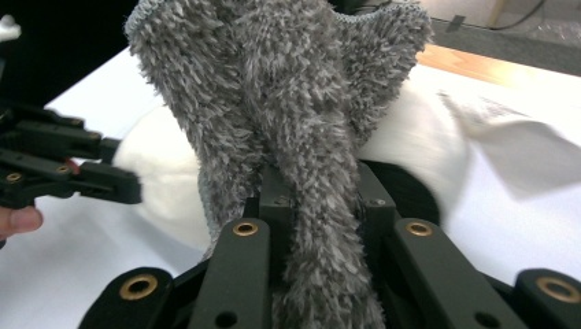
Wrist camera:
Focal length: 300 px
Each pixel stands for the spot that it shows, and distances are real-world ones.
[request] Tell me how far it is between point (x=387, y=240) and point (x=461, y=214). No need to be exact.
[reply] The distance is about 197 millimetres.
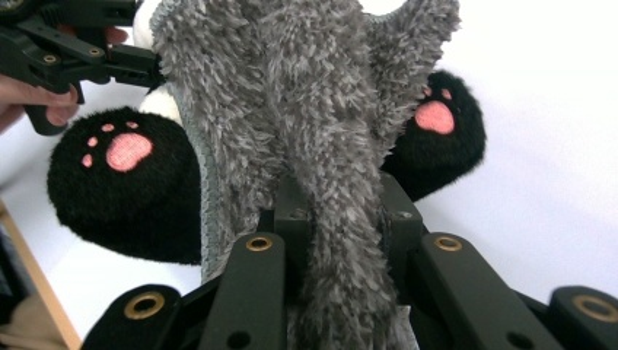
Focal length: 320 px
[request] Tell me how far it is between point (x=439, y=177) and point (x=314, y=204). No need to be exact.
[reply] The distance is about 66 millimetres.
